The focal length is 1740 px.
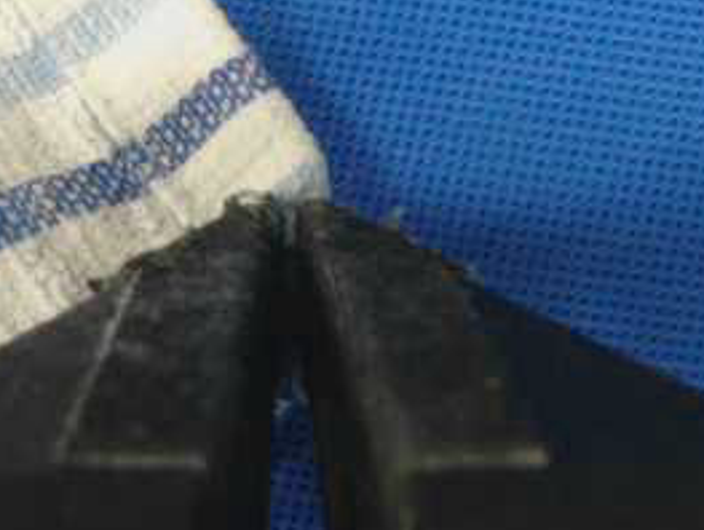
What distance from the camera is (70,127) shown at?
6.69 inches

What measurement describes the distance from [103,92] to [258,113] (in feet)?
0.052

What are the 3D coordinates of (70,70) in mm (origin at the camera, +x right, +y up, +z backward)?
(-28, 19, -172)

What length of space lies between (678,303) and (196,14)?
56 millimetres

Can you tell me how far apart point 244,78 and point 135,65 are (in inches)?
0.44

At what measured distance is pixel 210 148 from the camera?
0.556 feet

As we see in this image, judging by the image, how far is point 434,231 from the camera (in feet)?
0.577

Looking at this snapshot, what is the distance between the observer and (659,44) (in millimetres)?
179

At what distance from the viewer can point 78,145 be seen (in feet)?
0.556

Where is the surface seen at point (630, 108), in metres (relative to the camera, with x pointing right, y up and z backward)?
(0.028, 0.016, -0.178)

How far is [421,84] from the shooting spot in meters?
0.177

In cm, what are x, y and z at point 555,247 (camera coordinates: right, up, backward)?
(2.0, 0.2, -17.6)

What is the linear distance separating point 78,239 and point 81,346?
55 millimetres

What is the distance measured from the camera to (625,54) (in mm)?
179

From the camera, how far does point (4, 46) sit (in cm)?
17.1

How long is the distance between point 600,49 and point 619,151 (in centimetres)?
1.1

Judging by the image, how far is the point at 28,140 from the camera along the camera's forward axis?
169 millimetres
